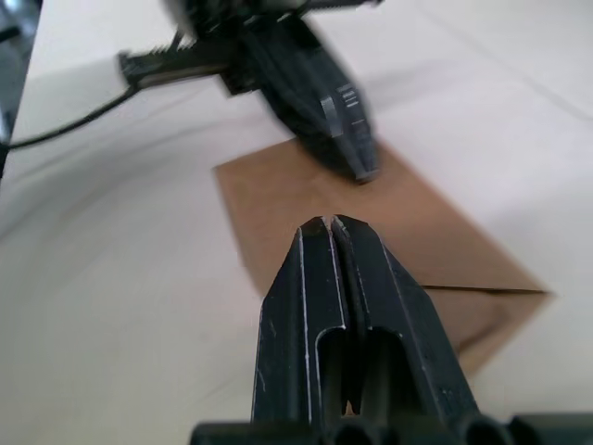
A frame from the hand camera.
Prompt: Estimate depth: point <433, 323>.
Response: Depth: 64 mm.

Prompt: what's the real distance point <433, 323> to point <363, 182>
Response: They're about 73 mm apart.

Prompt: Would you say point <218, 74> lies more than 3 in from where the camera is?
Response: yes

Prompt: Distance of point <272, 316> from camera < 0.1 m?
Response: yes

